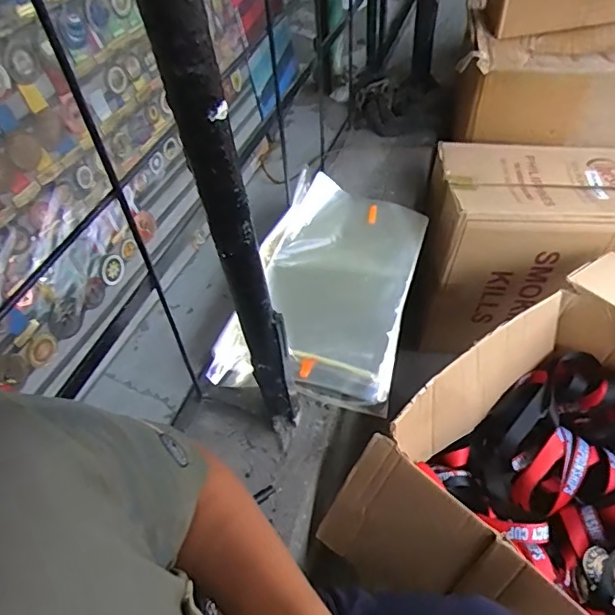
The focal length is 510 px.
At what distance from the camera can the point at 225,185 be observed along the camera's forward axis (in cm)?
43.7

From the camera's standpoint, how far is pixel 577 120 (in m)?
1.078

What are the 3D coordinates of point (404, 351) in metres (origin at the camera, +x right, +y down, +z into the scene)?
(0.245, 0.112, 1.289)

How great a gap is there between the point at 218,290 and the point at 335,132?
0.613 metres

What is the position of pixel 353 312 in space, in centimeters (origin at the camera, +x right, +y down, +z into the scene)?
(8.1, 1.0, 89.7)

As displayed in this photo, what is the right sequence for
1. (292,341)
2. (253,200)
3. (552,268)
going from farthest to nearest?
(253,200)
(552,268)
(292,341)

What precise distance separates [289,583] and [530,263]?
872mm

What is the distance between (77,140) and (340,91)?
87.2cm

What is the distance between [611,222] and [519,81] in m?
0.339

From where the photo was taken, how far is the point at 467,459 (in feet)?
2.780

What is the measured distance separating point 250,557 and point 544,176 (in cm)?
97.2

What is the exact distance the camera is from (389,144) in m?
1.258

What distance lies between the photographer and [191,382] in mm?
830

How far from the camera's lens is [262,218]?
45.37 inches

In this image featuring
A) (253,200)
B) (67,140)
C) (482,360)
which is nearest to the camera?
(67,140)

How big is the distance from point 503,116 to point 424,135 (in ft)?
0.694

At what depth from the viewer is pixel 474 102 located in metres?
1.069

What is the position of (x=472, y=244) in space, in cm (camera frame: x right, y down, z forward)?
(32.3, -12.4, 100.0)

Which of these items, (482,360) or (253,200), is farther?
(253,200)

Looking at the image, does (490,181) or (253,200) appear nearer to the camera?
(490,181)

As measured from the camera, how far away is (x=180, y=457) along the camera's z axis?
1.186 feet

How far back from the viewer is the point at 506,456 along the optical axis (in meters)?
0.818

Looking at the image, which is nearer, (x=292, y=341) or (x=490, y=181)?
(x=292, y=341)
